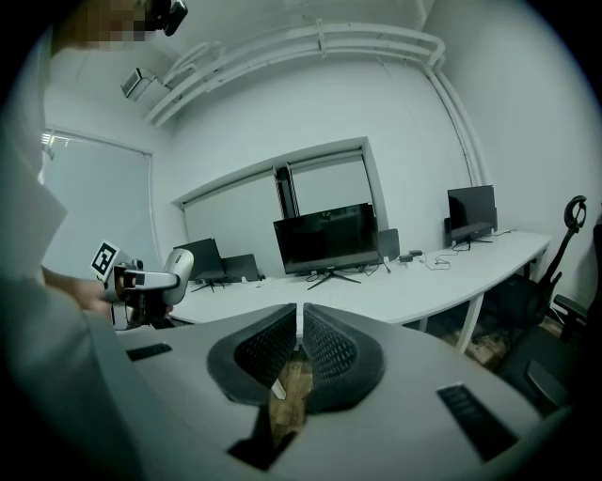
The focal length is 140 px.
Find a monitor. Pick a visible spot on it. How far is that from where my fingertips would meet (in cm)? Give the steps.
Where the fingertips would meet: at (293, 305), depth: about 10.7 cm
Monitor: at (333, 240), depth: about 84.2 cm
Ahead = object depth - fingertip depth = 84.2 - 10.7 = 73.5 cm
Right of the fingertips: about 19.3 cm
Down from the fingertips: about -4.1 cm
Total distance = sqrt(ahead^2 + right^2 + down^2) = sqrt(73.5^2 + 19.3^2 + (-4.1)^2) = 76.1 cm
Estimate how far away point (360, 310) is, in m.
0.561
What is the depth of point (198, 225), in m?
1.458
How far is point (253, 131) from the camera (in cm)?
108.5
